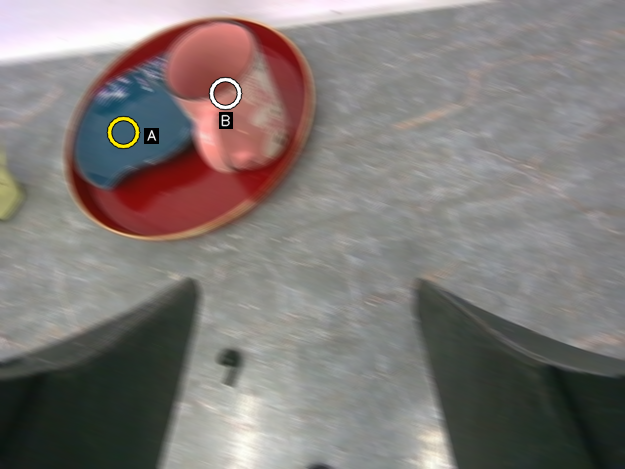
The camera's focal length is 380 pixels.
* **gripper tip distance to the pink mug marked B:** 8 inches
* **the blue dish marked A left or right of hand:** Left
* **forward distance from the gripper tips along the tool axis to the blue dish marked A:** 12 inches
